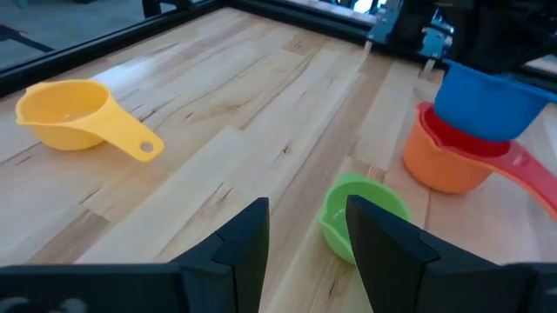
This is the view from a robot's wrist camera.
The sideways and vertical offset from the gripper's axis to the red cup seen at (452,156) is 6 inches to the right and 1 inch down.
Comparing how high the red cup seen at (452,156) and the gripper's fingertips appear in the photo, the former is higher.
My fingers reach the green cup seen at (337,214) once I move 1 inch to the right, 3 inches down and 4 inches forward.
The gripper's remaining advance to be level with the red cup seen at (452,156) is 5 inches.
